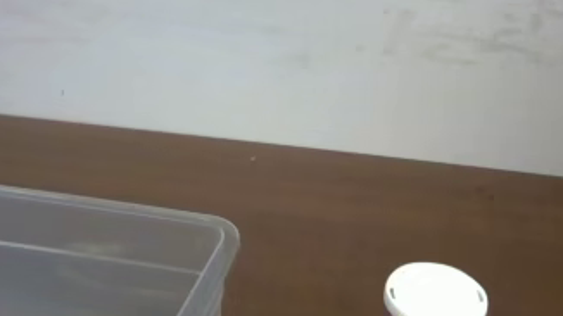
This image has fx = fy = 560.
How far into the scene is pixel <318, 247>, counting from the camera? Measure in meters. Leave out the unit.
0.452
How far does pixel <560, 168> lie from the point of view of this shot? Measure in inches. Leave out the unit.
23.2
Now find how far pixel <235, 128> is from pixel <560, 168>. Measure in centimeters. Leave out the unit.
36.5
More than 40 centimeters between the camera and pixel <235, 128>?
Yes
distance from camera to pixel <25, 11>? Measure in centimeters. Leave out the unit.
63.7
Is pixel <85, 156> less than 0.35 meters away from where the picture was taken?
No
